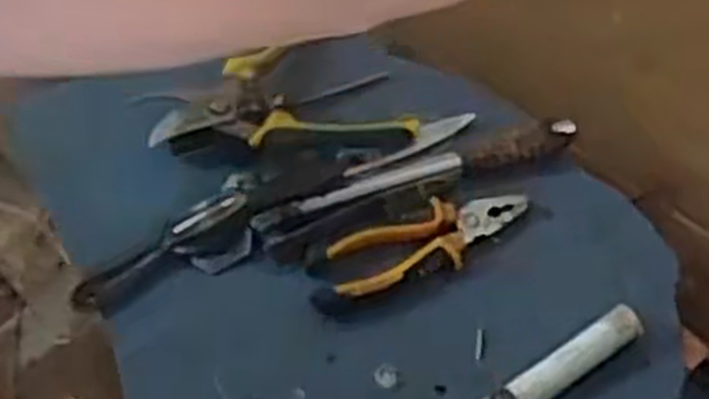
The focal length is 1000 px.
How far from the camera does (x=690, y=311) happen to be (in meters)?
0.793

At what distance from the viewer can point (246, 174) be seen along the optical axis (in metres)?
0.686

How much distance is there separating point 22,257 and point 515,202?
437 millimetres

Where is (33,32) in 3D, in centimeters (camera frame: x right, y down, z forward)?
(-9.9, -5.2, 30.5)

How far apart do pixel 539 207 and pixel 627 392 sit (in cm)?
13.7

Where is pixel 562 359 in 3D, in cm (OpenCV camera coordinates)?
(12.9, 10.0, 63.2)

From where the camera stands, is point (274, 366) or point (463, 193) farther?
point (463, 193)

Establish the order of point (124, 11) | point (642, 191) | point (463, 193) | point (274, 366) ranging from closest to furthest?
point (124, 11) < point (274, 366) < point (463, 193) < point (642, 191)

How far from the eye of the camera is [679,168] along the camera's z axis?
75.5 centimetres

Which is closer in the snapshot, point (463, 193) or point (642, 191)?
point (463, 193)

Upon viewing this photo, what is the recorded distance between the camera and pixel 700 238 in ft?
2.540

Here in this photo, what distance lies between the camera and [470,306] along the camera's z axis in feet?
2.186

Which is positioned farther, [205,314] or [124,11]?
[205,314]

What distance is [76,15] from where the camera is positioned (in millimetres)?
306

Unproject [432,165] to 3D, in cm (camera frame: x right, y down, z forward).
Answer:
(5.4, -2.3, 70.0)

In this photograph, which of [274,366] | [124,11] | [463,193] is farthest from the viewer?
[463,193]

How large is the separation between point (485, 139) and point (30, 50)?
439 mm

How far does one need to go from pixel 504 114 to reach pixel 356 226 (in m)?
0.156

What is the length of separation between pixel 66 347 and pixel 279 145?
25.9 centimetres

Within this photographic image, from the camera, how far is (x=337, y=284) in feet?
2.136

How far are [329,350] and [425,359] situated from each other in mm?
62

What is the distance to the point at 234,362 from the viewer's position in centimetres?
62.2

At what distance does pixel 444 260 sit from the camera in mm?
663
